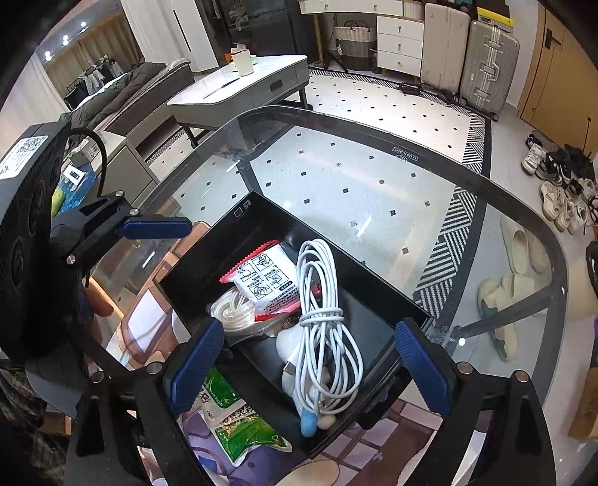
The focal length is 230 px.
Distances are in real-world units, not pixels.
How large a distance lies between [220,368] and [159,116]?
6.054ft

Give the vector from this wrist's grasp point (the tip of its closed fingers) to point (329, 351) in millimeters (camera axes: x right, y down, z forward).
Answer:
(12, 26, 16)

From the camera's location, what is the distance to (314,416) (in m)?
0.130

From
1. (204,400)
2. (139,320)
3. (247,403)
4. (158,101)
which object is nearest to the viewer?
(247,403)

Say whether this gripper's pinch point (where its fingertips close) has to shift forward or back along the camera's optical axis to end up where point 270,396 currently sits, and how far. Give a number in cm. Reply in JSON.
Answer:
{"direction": "forward", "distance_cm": 2.2}

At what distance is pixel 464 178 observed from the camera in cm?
28.0

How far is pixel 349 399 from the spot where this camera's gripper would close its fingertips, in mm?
62

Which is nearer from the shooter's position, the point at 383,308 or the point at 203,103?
the point at 383,308

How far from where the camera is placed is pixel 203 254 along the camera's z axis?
0.187m

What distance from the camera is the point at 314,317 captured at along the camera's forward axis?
0.143 metres

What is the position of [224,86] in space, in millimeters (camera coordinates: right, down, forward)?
(-377, -754, 744)

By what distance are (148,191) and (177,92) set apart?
127.2cm

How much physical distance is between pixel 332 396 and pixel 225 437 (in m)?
0.125

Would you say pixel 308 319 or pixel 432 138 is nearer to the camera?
pixel 308 319

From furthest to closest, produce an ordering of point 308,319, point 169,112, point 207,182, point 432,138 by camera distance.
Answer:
point 169,112 → point 432,138 → point 207,182 → point 308,319

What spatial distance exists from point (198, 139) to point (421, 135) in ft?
4.139

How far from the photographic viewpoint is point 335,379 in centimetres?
13.6

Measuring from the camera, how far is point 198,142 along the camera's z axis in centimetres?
114.0

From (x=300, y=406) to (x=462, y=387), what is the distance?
11.8 centimetres

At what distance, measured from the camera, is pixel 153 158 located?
3.960 feet

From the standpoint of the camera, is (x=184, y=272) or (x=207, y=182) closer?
(x=184, y=272)

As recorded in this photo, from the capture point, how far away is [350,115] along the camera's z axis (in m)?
1.051

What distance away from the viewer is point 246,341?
0.665ft

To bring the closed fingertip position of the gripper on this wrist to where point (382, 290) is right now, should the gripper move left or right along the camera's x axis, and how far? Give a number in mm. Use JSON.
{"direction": "right", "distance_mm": 49}

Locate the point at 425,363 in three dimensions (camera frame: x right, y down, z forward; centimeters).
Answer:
(4.6, 4.2, 7.6)

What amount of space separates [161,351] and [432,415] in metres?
0.292

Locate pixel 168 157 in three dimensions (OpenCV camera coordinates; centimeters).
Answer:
(-90.6, -64.8, 115.8)
